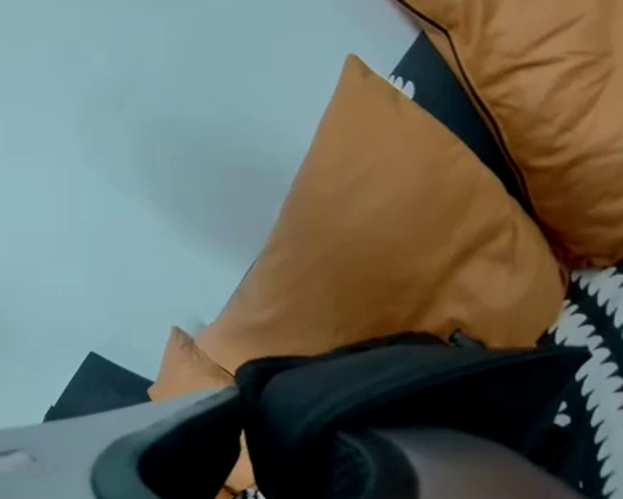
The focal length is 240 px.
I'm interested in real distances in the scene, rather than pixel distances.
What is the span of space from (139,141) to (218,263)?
0.31m

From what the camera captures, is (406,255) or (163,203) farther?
(163,203)

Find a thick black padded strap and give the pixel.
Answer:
(419, 383)

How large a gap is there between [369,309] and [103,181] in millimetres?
574

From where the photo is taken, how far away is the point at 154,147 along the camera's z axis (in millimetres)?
379

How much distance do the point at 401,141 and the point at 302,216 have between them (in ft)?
0.42

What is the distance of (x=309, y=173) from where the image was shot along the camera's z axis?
27.2cm

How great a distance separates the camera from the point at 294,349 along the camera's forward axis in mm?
312

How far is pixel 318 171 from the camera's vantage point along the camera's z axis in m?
0.26

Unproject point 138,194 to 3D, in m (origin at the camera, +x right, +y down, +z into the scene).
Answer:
(-0.359, -0.125, 0.423)

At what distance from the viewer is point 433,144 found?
23.3cm

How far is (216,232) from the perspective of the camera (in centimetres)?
47.9

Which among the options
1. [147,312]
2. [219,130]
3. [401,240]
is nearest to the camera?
[401,240]

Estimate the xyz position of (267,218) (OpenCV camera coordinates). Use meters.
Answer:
(-0.084, -0.062, 0.464)

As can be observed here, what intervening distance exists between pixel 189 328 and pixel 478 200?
73.5cm

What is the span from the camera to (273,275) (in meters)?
0.30

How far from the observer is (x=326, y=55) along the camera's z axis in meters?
0.32

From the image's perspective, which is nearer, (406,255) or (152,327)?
(406,255)
